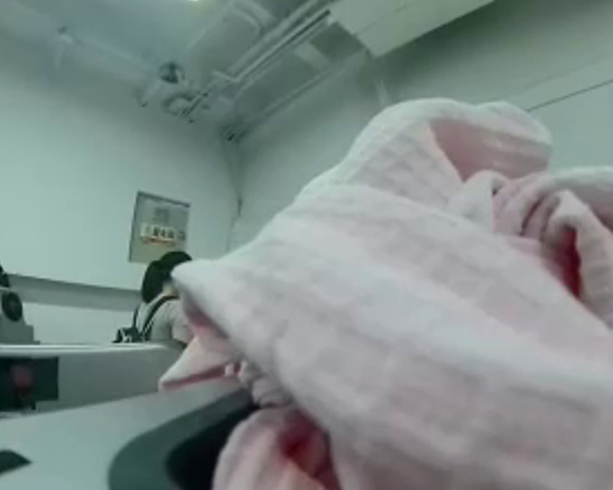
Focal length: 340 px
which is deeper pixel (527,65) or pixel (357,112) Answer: Pixel (357,112)
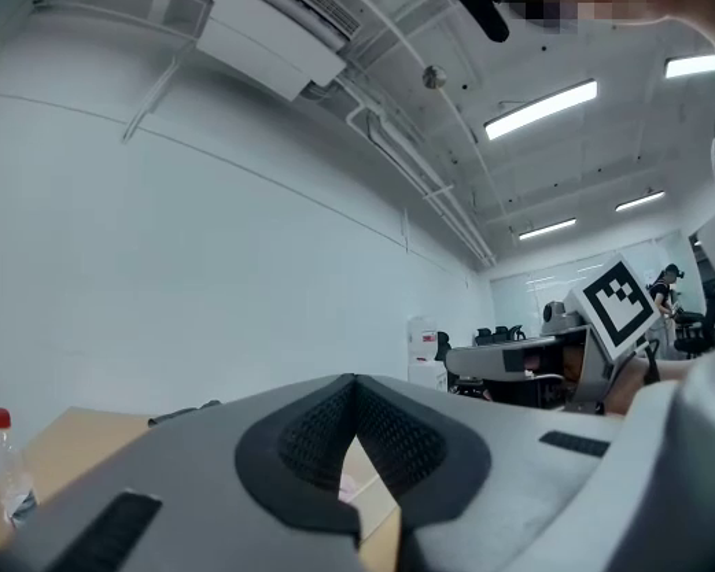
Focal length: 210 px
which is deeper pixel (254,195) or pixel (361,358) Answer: Pixel (361,358)
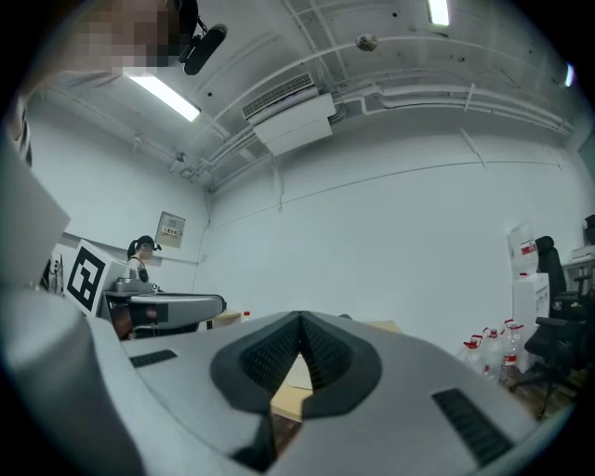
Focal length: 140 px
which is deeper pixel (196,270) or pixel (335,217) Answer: Pixel (196,270)
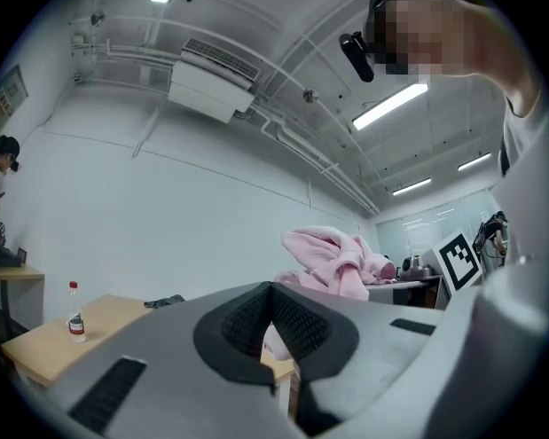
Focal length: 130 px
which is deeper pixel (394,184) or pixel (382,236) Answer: Pixel (382,236)
